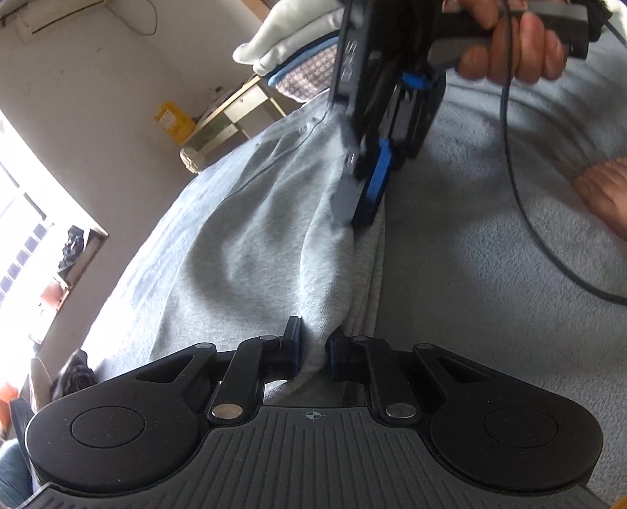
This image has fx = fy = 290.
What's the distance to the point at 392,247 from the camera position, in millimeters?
It's roughly 193 mm from the lens.

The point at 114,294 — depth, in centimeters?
Estimated at 72.5 cm.

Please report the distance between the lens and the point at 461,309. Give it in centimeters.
The depth is 13.8 cm.

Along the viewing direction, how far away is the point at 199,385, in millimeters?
That's 73 mm.

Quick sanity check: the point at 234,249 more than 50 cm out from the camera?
no

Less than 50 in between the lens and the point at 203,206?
yes

